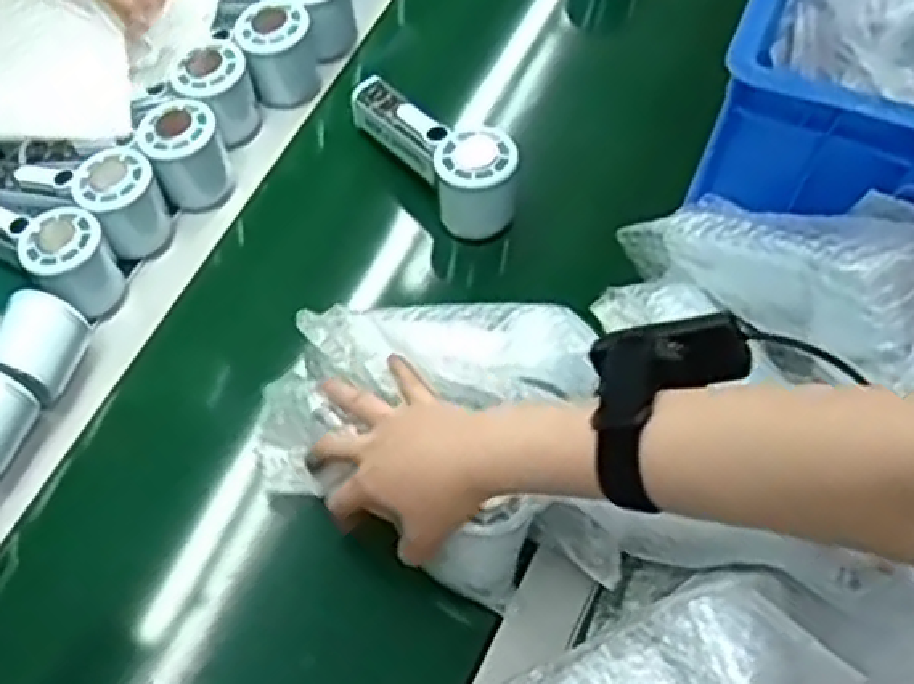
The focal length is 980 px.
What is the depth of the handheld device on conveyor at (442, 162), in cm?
72.2
